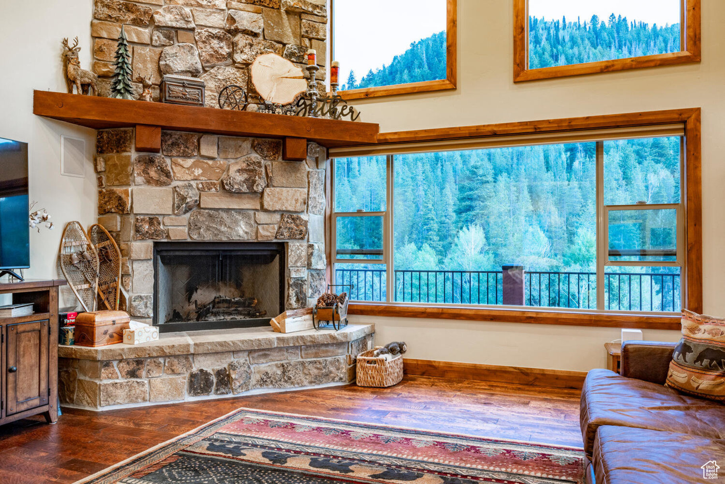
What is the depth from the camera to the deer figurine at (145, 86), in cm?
382.2
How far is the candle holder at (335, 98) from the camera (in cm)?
412.5
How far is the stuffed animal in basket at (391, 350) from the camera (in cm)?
400.4
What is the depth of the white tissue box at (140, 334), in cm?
342.2
